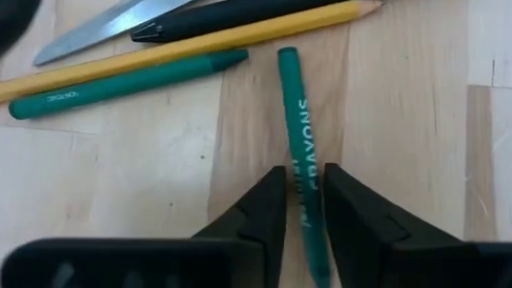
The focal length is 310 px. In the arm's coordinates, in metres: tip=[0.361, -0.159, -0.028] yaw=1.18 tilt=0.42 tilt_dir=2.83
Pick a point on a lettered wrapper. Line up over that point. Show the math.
Lettered wrapper: pixel (302, 159)
Spot straight below the gripper: (307, 181)
Error right in the image ≈ -0.003 m
Error up in the image ≈ 0.009 m
Image right, in the arm's axes = (cos(yaw), sin(yaw)) = (cos(1.18), sin(1.18)) = (0.381, 0.925)
Image up, in the arm's axes = (-sin(yaw), cos(yaw)) = (-0.925, 0.381)
Move = error right × image right + error up × image up = -0.003 × (0.381, 0.925) + 0.009 × (-0.925, 0.381) = (-0.009, 0.001) m
New position = tip + move = (0.361, -0.159) + (-0.009, 0.001) = (0.352, -0.158) m
Length of the move = √((-0.009)² + 0.001²) = 0.009 m
Already lined up (within 0.02 m)? 0.009 < 0.02, so yes
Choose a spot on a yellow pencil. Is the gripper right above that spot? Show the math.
Yellow pencil: pixel (209, 39)
Spot straight below the gripper: (307, 181)
Error right in the image ≈ -0.030 m
Error up in the image ≈ 0.045 m
Image right, in the arm's axes = (cos(yaw), sin(yaw)) = (cos(1.18), sin(1.18)) = (0.381, 0.925)
Image up, in the arm's axes = (-sin(yaw), cos(yaw)) = (-0.925, 0.381)
Move = error right × image right + error up × image up = -0.030 × (0.381, 0.925) + 0.045 × (-0.925, 0.381) = (-0.053, -0.011) m
New position = tip + move = (0.361, -0.159) + (-0.053, -0.011) = (0.308, -0.170) m
Length of the move = √((-0.053)² + (-0.011)²) = 0.054 m
Lined up (within 0.02 m)? 0.054 ≥ 0.02, so no
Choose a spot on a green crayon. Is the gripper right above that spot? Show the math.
Green crayon: pixel (295, 125)
Spot straight below the gripper: (307, 181)
Error right in the image ≈ -0.004 m
Error up in the image ≈ 0.019 m
Image right, in the arm's axes = (cos(yaw), sin(yaw)) = (cos(1.18), sin(1.18)) = (0.381, 0.925)
Image up, in the arm's axes = (-sin(yaw), cos(yaw)) = (-0.925, 0.381)
Move = error right × image right + error up × image up = -0.004 × (0.381, 0.925) + 0.019 × (-0.925, 0.381) = (-0.019, 0.004) m
New position = tip + move = (0.361, -0.159) + (-0.019, 0.004) = (0.342, -0.155) m
Length of the move = √((-0.019)² + 0.004²) = 0.019 m
Lined up (within 0.02 m)? 0.019 < 0.02, so yes
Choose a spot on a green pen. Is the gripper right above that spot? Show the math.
Green pen: pixel (125, 87)
Spot straight below the gripper: (307, 181)
Error right in the image ≈ -0.056 m
Error up in the image ≈ 0.030 m
Image right, in the arm's axes = (cos(yaw), sin(yaw)) = (cos(1.18), sin(1.18)) = (0.381, 0.925)
Image up, in the arm's axes = (-sin(yaw), cos(yaw)) = (-0.925, 0.381)
Move = error right × image right + error up × image up = -0.056 × (0.381, 0.925) + 0.030 × (-0.925, 0.381) = (-0.049, -0.040) m
New position = tip + move = (0.361, -0.159) + (-0.049, -0.040) = (0.312, -0.199) m
Length of the move = √((-0.049)² + (-0.040)²) = 0.063 m
Lined up (within 0.02 m)? 0.063 ≥ 0.02, so no
